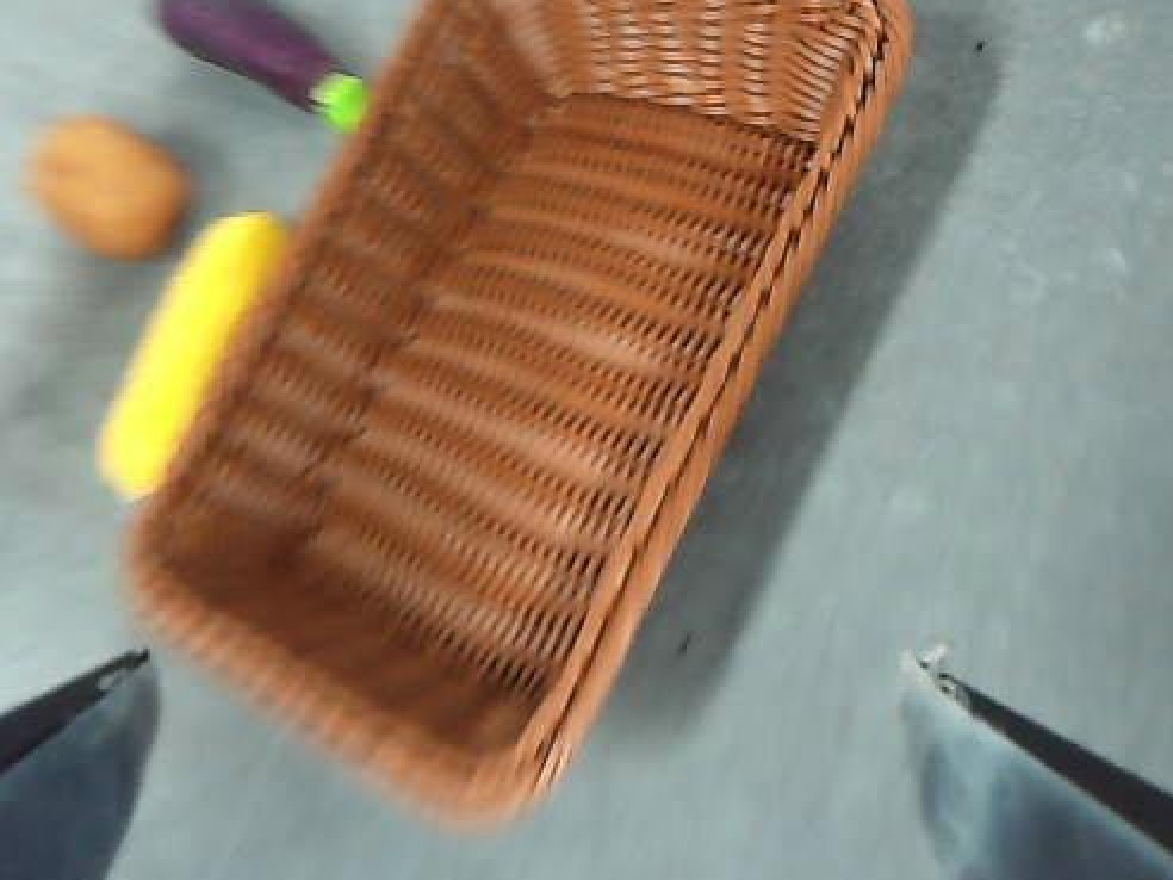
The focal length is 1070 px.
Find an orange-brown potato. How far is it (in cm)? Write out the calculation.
Location: (113, 184)
Opposite edges: (34, 143), (175, 228)
Apparent size = √((175 - 34)² + (228 - 143)²) = 165 px
Real size ≈ 7.3 cm
Depth = focal length × real size / apparent size = 1070 × 7.3 / 165 = 47.3 cm
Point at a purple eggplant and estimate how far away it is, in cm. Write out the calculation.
Location: (251, 39)
Opposite edges: (249, 78), (281, 14)
Apparent size = √((281 - 249)² + (78 - 14)²) = 72 px
Real size ≈ 3.2 cm
Depth = focal length × real size / apparent size = 1070 × 3.2 / 72 = 47.6 cm
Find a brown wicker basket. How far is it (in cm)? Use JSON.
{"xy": [535, 335], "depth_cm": 41.5}
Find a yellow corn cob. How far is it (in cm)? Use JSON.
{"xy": [194, 344], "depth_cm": 43.8}
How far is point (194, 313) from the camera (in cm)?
44.5
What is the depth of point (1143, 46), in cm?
36.9
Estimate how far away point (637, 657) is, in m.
0.367
